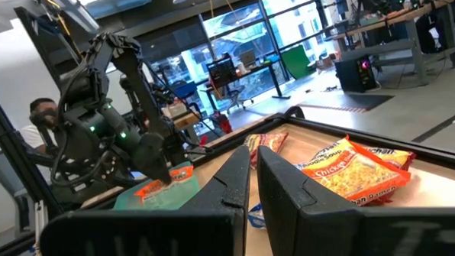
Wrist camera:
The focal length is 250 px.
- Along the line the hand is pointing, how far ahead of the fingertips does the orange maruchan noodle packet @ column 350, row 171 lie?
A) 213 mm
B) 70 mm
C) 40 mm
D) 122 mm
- A) 213 mm
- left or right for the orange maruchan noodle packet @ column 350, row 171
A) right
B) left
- A) right
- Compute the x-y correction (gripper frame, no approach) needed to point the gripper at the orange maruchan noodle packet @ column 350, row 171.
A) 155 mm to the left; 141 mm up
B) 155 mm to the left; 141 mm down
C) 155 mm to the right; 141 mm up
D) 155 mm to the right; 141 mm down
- D) 155 mm to the right; 141 mm down
